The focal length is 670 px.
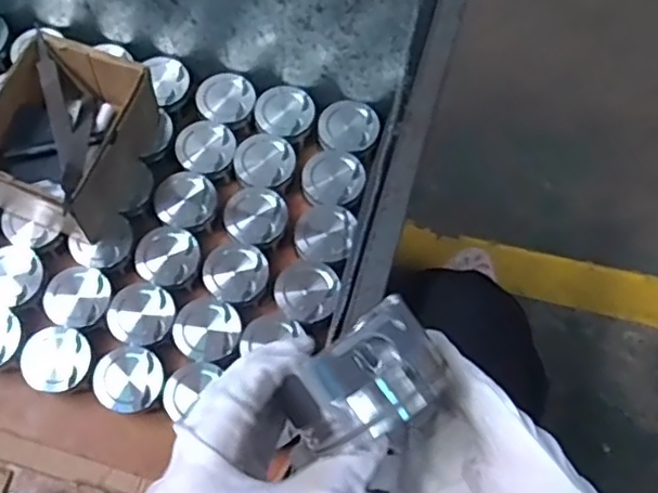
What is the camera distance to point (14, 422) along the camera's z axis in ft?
2.39

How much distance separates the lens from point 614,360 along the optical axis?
1.19m

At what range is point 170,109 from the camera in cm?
88.4

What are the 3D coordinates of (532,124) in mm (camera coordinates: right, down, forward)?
(367, -219, 1308)

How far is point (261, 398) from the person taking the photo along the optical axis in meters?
0.28

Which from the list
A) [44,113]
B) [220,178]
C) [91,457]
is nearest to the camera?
[91,457]

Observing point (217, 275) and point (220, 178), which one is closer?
point (217, 275)

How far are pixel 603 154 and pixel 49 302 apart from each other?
102.6cm

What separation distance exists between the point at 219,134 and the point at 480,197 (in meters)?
0.62

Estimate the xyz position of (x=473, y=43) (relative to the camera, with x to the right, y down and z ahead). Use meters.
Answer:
(0.253, -0.361, 1.294)

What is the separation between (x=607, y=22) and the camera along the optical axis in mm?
1567

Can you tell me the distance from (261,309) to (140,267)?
0.15 metres

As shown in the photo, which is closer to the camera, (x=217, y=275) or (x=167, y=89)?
(x=217, y=275)

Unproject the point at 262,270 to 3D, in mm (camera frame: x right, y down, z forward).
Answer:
(-79, 29, 768)

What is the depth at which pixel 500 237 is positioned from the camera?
1.30m

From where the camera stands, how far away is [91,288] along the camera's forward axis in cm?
75.7

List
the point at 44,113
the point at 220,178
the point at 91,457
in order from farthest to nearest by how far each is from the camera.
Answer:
the point at 220,178 → the point at 44,113 → the point at 91,457

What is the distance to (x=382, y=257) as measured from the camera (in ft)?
1.46

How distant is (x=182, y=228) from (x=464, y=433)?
52.5 centimetres

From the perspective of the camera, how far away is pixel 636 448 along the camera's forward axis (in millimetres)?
1121

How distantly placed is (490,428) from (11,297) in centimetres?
62.0

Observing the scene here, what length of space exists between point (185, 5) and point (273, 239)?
0.29m
